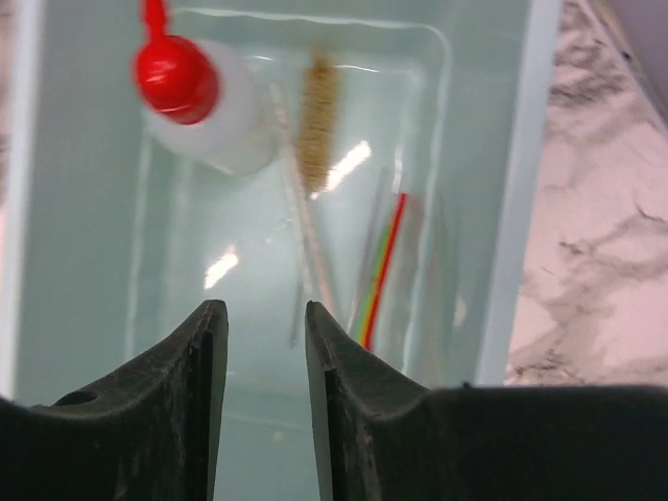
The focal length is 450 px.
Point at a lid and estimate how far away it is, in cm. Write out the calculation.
Position in the image: (175, 75)
Endpoints: (138, 88), (194, 43)
Size in pixels = √((194 - 138)² + (88 - 43)²) = 72 px
Real size ≈ 2.9 cm
Depth = focal length × real size / size in pixels = 450 × 2.9 / 72 = 18.1 cm
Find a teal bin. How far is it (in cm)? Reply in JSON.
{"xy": [144, 235], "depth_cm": 29.7}
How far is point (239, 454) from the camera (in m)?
0.341
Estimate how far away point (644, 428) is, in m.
0.032
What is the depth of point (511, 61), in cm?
17.5
